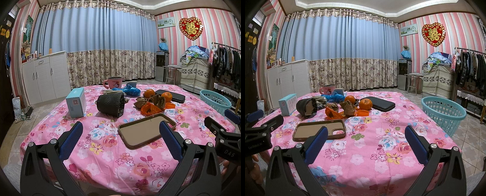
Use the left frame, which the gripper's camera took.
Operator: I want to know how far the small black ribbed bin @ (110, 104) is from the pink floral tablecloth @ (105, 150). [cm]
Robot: about 13.1 cm
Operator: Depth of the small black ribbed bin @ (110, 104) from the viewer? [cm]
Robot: about 25.9 cm
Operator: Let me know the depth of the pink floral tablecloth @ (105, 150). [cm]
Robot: about 15.7 cm
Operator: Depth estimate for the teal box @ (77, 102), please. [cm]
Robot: about 25.5 cm
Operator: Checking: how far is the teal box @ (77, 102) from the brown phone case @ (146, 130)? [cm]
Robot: about 20.9 cm
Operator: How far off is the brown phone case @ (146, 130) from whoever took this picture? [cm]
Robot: about 20.9 cm
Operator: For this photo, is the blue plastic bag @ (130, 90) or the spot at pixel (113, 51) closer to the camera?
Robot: the blue plastic bag @ (130, 90)
